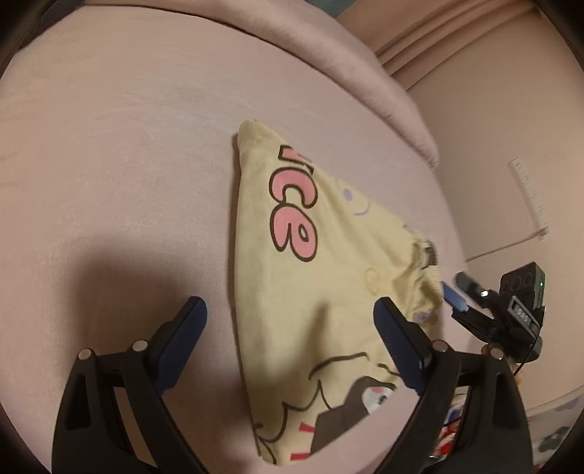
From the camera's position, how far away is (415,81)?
1.057 metres

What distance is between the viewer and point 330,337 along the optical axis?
13.5 cm

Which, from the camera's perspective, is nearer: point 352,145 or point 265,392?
point 265,392

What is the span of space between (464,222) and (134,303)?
1194mm

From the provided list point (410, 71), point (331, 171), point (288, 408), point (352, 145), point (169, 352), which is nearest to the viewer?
point (169, 352)

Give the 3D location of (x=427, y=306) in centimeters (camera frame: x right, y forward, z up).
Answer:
(17.3, 23.8, -8.6)

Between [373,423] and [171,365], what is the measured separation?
0.198 metres

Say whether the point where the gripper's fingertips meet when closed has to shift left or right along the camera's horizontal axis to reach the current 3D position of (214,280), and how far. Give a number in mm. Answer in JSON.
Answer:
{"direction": "left", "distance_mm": 41}

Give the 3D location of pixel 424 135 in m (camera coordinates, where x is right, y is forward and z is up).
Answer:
(0.443, 0.590, 0.340)

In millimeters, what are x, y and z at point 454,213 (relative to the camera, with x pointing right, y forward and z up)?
(813, 891, 124)

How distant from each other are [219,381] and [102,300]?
0.071 meters

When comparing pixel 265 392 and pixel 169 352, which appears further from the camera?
pixel 265 392

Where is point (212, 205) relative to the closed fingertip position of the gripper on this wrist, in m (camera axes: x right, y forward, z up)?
(-0.047, 0.000, 0.055)

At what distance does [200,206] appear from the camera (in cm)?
12.5

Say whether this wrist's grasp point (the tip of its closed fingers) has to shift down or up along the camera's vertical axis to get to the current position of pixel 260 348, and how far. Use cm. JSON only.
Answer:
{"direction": "down", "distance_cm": 2.3}

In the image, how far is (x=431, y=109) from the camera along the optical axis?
40.11 inches

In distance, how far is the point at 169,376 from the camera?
5.9cm

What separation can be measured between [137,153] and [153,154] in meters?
0.011

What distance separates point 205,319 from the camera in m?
0.097

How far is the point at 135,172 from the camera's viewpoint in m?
0.104

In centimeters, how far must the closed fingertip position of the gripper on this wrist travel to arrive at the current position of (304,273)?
1.8

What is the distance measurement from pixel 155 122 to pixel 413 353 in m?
0.195

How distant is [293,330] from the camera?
121 mm

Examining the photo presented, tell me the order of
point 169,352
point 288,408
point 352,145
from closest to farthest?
point 169,352
point 288,408
point 352,145

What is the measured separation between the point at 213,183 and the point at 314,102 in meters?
0.234

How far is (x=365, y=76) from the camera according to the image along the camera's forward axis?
1.384 ft
